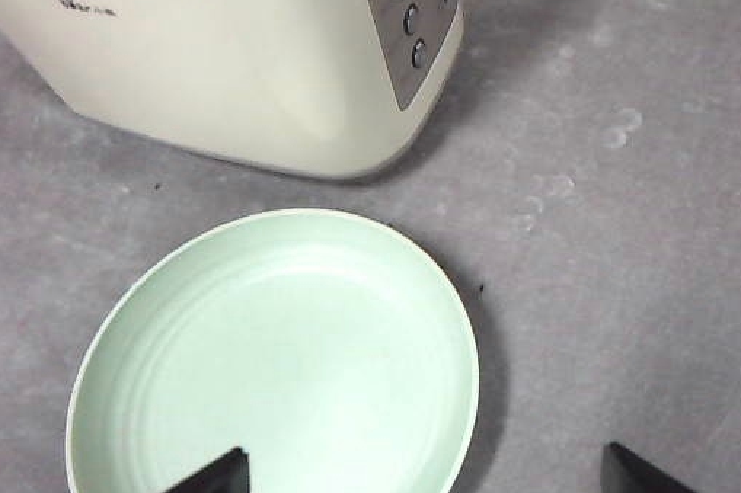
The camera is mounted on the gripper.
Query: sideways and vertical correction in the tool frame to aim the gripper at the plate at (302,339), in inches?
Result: left by 2.5in, down by 2.6in
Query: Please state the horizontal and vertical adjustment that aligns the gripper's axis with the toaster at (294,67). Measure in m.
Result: left by 0.058m, up by 0.067m
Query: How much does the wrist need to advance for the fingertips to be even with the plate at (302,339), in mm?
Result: about 210mm
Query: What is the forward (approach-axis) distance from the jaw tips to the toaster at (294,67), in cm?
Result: about 20.7cm
